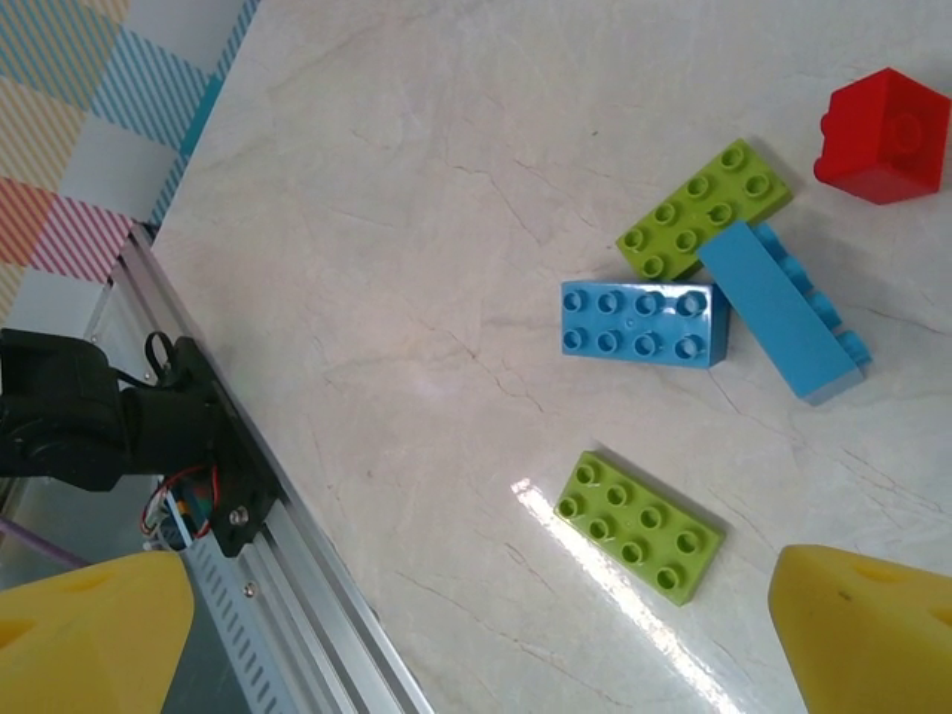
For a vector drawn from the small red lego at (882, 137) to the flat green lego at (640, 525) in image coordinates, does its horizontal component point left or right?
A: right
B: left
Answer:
B
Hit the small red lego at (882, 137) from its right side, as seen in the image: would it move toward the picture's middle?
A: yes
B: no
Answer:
A
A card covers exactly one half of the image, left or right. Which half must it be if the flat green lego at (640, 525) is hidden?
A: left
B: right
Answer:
B
